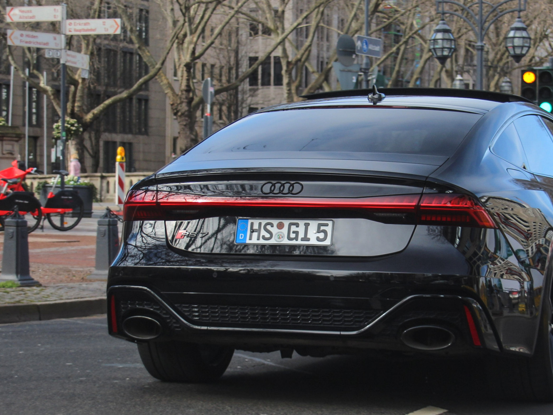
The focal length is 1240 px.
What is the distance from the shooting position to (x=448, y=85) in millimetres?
58773

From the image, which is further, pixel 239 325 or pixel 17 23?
pixel 17 23

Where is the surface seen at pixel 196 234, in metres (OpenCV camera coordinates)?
(-0.35, 0.12, 5.41)

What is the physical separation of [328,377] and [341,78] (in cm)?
1382

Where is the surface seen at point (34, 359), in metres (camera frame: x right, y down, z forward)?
(-1.40, 0.88, 7.24)

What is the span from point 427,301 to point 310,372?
6.37 feet

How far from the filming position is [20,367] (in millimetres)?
6906

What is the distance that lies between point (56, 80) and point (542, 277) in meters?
57.4

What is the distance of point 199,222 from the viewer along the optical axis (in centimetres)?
541

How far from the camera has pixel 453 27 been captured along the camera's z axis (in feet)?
151

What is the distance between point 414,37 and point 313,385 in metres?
51.7

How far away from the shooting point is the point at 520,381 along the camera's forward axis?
221 inches

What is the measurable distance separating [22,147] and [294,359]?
65.5 m

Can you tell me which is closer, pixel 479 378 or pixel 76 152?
pixel 479 378

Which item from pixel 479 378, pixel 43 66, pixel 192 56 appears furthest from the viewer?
pixel 43 66

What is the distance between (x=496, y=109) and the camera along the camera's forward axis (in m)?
6.03

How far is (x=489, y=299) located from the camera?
200 inches

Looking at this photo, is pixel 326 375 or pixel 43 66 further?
pixel 43 66

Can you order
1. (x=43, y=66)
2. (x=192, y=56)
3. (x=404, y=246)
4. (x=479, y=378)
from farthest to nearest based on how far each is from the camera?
(x=43, y=66) → (x=192, y=56) → (x=479, y=378) → (x=404, y=246)

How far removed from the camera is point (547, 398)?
224 inches

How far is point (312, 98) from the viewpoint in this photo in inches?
259

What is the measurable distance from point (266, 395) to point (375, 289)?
46.0 inches

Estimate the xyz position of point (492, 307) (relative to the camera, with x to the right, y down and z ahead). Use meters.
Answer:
(0.90, 0.41, 5.09)
